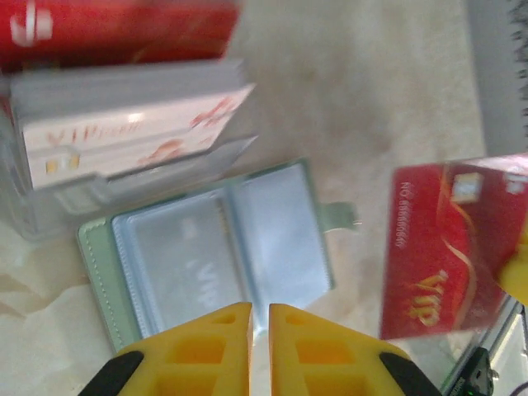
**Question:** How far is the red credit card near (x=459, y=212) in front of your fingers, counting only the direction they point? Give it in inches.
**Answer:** Ignoring sideways offset, the red credit card near (x=459, y=212) is ahead of the fingertips along the approach axis by 1.4 in.

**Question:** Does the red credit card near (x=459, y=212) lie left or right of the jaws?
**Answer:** Compared with the jaws, the red credit card near (x=459, y=212) is off to the right.

